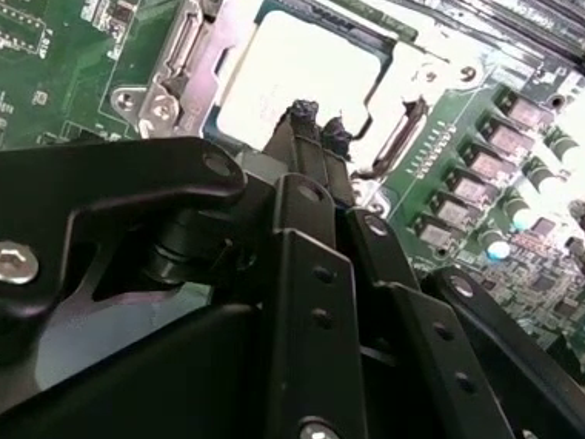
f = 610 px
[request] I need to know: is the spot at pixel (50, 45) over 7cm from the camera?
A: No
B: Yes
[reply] B
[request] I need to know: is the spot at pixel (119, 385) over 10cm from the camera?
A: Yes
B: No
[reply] B
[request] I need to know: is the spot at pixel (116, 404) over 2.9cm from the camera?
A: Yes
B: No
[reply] A
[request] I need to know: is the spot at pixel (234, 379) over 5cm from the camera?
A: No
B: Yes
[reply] B
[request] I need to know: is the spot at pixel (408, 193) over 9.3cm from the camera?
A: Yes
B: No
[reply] A
